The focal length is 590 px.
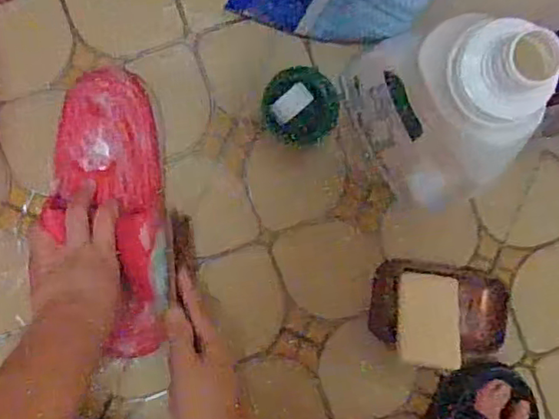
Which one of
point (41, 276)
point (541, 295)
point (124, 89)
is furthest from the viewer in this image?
point (541, 295)

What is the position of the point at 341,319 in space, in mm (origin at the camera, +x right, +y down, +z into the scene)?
(58, 107, 585)

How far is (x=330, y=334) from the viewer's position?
0.580 m

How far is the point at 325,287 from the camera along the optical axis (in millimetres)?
590

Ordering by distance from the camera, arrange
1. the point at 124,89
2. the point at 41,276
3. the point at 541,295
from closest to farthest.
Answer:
the point at 41,276 → the point at 124,89 → the point at 541,295

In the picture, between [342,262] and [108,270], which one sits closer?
[108,270]

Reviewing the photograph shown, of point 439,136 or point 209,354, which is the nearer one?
point 209,354

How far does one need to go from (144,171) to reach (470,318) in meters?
0.332

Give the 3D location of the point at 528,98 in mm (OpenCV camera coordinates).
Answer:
(154, -69, 403)

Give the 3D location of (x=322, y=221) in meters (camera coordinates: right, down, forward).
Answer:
(0.041, 0.012, 0.589)

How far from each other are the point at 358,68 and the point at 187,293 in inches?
10.08

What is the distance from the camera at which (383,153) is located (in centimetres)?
57.6

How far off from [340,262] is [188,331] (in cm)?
17.4

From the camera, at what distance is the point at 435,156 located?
22.39 inches

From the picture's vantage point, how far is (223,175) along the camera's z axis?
0.577 m

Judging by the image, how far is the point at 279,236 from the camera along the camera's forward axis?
586mm

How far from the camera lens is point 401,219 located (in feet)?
1.931

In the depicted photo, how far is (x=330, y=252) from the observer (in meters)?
0.592

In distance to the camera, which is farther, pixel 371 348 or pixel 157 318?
pixel 371 348

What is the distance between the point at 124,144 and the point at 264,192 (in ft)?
0.466

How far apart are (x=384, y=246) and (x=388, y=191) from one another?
0.054 metres

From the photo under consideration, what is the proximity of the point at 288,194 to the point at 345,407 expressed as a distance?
20.6 cm

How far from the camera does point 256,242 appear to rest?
1.915 feet
